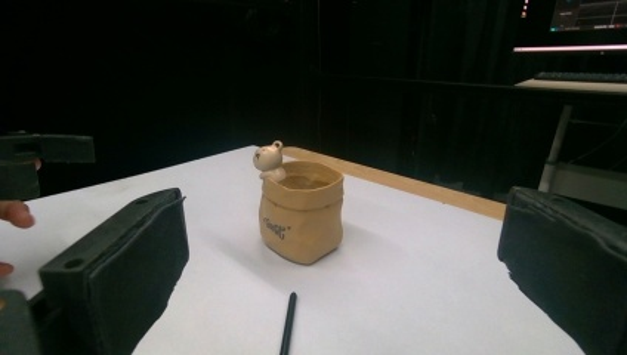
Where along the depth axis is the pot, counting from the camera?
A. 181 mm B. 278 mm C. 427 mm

B.

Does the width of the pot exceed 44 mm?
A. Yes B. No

A.

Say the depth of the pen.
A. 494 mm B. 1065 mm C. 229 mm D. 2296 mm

C.

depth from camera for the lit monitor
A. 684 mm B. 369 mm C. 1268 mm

C.

